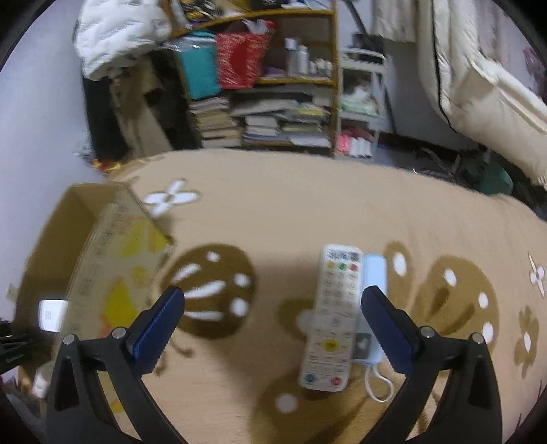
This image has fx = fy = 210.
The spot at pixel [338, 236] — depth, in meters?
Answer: 0.239 m
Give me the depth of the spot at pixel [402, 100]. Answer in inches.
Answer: 32.9 in
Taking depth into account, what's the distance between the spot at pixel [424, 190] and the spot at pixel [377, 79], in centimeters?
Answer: 87.7 cm
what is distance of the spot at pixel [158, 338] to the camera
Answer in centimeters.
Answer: 7.1 cm
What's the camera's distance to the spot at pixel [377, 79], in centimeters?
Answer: 76.7 cm
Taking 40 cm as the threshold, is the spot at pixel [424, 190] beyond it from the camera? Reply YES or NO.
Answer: NO
